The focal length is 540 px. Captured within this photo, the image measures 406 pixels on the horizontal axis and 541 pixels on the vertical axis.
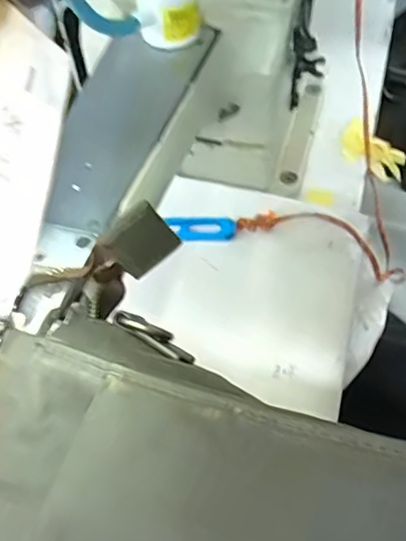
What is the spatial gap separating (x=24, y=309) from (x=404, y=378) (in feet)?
1.159

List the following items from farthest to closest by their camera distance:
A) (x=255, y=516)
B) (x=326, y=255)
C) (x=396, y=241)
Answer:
(x=396, y=241), (x=326, y=255), (x=255, y=516)

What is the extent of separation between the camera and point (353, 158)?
1.583 ft

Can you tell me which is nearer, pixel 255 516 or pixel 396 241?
pixel 255 516

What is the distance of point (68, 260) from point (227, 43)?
0.621 ft

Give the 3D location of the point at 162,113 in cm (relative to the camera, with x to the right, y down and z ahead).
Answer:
(-2.2, -8.5, 29.6)

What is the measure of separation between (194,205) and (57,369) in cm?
25.9

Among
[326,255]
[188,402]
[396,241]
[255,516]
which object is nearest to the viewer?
[255,516]

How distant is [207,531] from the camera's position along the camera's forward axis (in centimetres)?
14.9

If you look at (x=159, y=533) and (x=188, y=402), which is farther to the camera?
(x=188, y=402)

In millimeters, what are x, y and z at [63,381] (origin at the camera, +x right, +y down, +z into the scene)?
(-50, 40, 198)

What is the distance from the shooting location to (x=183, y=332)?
35.6cm

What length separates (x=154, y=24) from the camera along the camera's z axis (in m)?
0.313

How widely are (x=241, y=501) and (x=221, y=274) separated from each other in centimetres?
25.0

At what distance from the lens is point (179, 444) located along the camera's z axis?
16.6cm

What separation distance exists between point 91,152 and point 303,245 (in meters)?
0.185

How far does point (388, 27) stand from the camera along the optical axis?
1.966 feet

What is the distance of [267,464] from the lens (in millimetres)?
159

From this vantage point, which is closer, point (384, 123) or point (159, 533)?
point (159, 533)

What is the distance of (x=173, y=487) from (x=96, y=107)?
0.211m

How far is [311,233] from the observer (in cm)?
40.2

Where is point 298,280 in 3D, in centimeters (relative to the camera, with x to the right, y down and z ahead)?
(6.9, 0.7, 39.4)

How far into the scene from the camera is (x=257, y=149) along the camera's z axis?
41.6cm
